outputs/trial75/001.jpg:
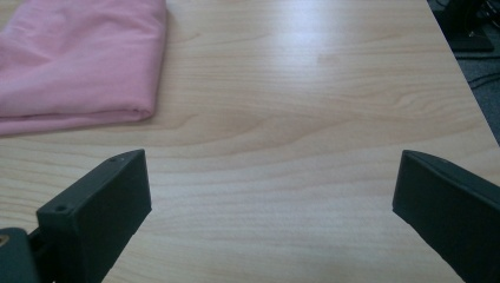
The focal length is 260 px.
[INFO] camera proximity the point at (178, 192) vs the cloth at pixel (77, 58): point at (178, 192)
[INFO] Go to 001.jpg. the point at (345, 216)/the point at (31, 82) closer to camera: point at (345, 216)
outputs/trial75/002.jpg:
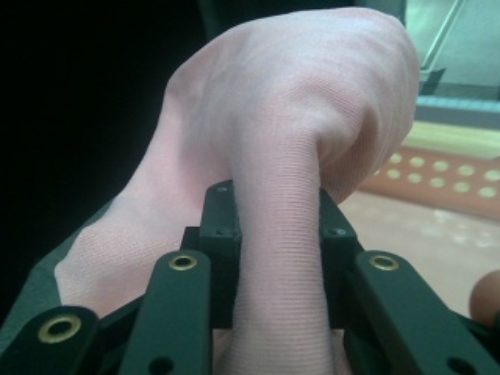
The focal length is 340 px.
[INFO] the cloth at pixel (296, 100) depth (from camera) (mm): 86
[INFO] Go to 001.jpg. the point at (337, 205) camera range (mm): 144
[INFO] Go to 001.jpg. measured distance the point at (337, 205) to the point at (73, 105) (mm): 187
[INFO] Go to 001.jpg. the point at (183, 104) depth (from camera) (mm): 193
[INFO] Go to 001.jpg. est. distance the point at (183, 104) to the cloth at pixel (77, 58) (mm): 95
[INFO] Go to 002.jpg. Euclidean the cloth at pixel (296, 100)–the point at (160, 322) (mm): 60
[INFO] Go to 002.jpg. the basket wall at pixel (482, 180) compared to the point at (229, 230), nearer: point at (229, 230)
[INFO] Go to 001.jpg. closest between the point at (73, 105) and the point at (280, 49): point at (73, 105)
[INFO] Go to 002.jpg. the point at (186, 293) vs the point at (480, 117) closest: point at (186, 293)
